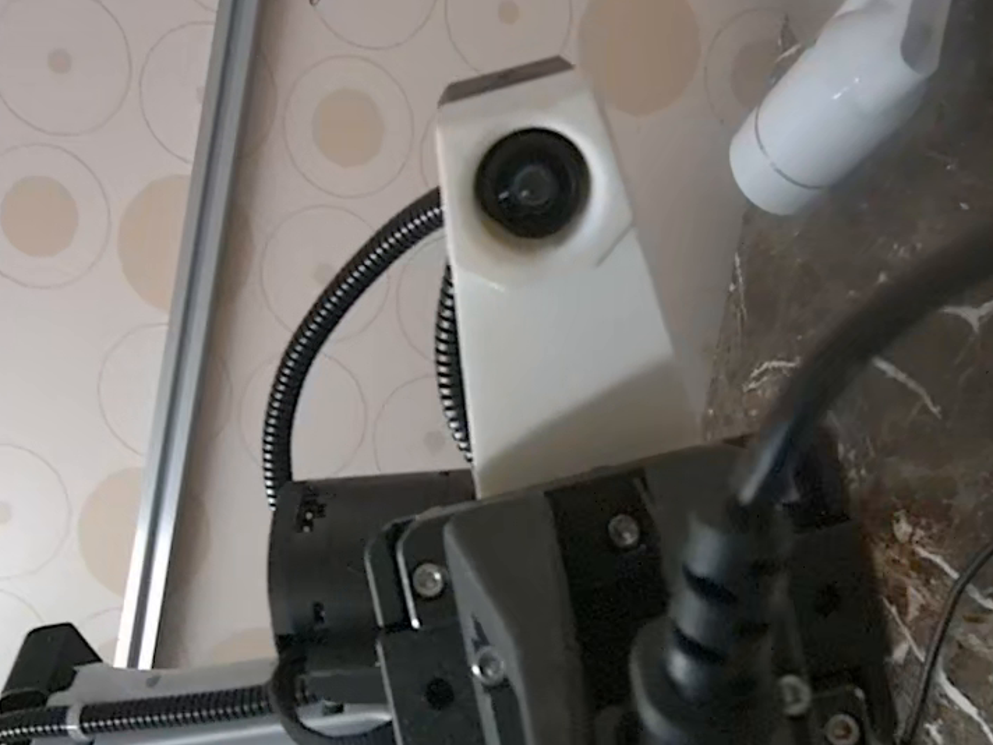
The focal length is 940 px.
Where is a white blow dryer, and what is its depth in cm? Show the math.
Pixel: (843, 99)
Opposite edges: (821, 32), (914, 108)
Size in pixels = sqrt((914 - 821)**2 + (108 - 32)**2) = 120 px
Physical size ~ 6.3 cm
Distance from the camera = focal length * physical size / size in pixels = 940 * 6.3 / 120 = 49.4 cm
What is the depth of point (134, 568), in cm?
75.7
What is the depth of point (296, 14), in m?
0.74
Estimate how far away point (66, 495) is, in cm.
76.6
